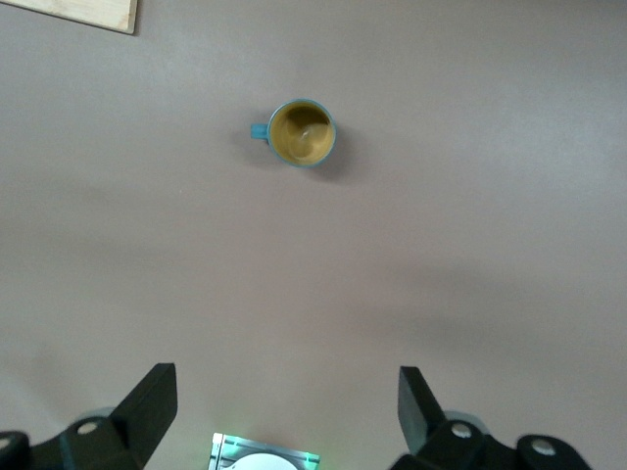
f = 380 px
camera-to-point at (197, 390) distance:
648 mm.
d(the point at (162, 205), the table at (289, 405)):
395 mm.
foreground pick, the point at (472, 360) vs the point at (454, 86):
The point at (454, 86).
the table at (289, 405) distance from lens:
649 mm.
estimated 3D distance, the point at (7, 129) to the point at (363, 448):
768 mm.
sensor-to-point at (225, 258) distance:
591 mm.
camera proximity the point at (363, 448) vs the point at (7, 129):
The point at (7, 129).
